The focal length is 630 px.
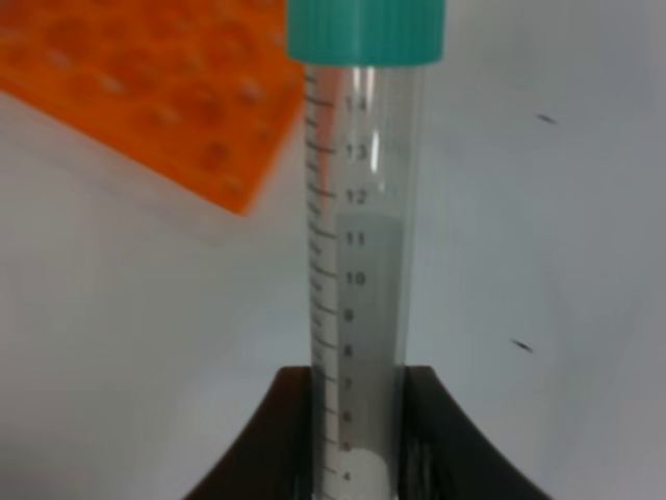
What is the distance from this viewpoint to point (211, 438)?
0.328m

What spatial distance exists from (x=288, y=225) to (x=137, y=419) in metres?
0.128

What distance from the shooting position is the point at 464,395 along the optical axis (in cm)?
33.1

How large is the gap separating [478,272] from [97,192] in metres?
0.216

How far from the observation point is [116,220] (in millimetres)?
354

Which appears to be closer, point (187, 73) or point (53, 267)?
point (187, 73)

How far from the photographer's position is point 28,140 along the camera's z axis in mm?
365

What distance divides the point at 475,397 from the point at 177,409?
0.155m

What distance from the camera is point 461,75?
36.9cm

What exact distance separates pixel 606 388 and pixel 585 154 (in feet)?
0.420

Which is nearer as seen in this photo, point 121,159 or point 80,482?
point 80,482

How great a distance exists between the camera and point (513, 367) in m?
0.334

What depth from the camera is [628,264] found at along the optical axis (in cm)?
34.6

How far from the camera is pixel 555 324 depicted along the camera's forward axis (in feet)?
1.113

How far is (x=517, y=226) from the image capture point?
35.1cm

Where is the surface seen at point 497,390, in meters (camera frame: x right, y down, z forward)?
(0.085, 0.072, 0.332)

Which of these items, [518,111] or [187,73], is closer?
[187,73]

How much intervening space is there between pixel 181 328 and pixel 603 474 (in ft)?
0.751

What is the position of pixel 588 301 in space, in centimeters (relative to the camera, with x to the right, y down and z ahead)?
(13.5, 2.7, 34.2)

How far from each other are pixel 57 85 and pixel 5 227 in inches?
3.66

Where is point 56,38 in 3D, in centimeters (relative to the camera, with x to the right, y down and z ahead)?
(-13.8, -10.5, 31.6)
